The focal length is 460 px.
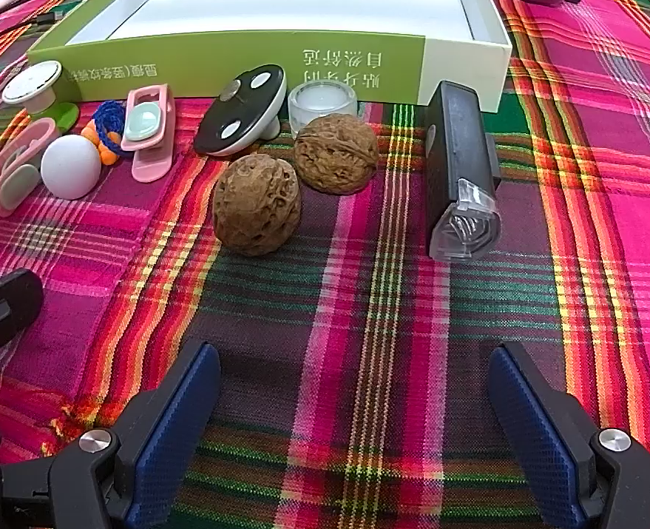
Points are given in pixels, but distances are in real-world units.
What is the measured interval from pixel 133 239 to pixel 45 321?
1.74 inches

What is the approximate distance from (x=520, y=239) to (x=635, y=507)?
0.107m

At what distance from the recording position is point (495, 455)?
0.105 meters

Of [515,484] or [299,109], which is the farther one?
[299,109]

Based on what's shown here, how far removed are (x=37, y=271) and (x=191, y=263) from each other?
2.53 inches

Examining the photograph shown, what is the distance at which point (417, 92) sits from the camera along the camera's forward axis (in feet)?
0.606

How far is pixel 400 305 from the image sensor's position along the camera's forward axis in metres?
0.135

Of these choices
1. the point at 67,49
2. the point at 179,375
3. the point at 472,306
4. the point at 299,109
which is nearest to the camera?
the point at 179,375

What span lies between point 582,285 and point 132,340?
145 mm

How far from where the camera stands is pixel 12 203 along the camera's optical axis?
162 mm

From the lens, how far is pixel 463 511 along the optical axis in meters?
0.097

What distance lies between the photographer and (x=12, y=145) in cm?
16.8

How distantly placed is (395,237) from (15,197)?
15.9 cm

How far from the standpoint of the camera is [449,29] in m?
0.235

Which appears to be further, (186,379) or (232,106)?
(232,106)

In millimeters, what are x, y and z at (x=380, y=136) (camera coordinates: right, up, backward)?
(22, 52, -179)

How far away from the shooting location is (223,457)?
0.359ft

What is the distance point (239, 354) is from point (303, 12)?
0.222m

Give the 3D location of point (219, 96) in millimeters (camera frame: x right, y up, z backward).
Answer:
(-46, 72, -183)

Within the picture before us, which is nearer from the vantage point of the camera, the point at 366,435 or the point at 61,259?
the point at 366,435

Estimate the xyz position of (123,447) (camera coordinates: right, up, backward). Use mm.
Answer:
(-38, -34, -74)

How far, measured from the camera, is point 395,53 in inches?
6.70

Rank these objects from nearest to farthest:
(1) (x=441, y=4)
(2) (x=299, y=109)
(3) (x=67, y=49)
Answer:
(2) (x=299, y=109) < (3) (x=67, y=49) < (1) (x=441, y=4)
